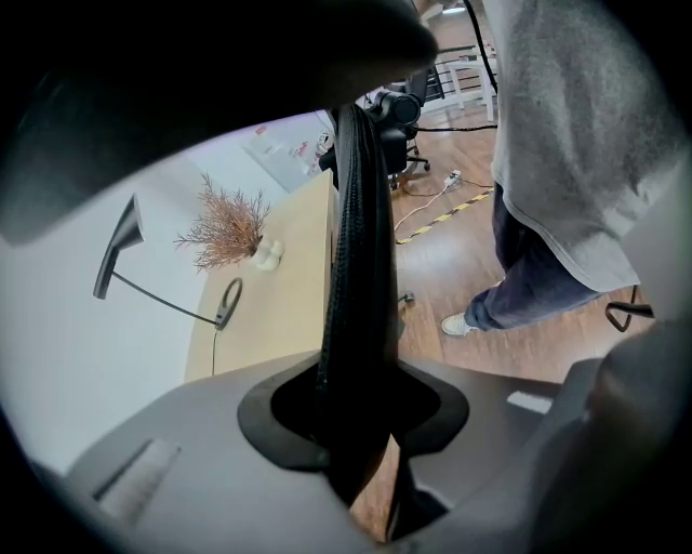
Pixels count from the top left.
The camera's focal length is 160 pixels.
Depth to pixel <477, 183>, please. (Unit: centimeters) I'd estimate 98.9 cm.
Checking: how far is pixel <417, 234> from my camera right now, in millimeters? 1097 mm or so.
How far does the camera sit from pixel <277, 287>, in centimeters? 41.2 cm, roughly.
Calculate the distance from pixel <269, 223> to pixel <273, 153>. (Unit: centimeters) Somewhere around 125.5 cm.
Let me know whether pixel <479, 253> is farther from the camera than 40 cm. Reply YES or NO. YES
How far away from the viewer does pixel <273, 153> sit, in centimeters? Approximately 130.7 cm.
